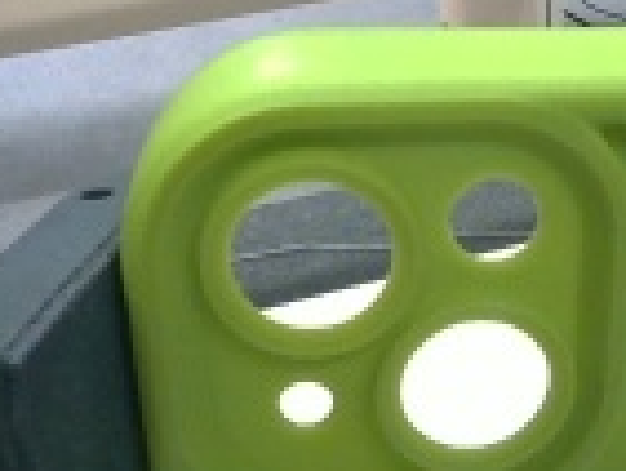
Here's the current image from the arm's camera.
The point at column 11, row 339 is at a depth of 7.3 centimetres.
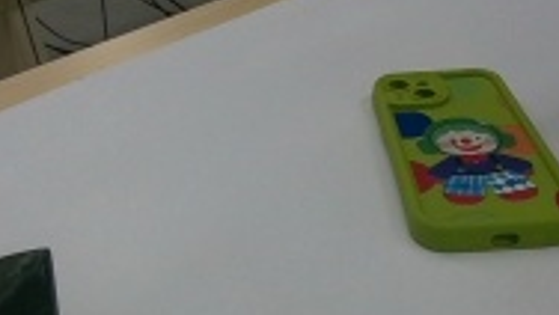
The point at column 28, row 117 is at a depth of 41.0 centimetres.
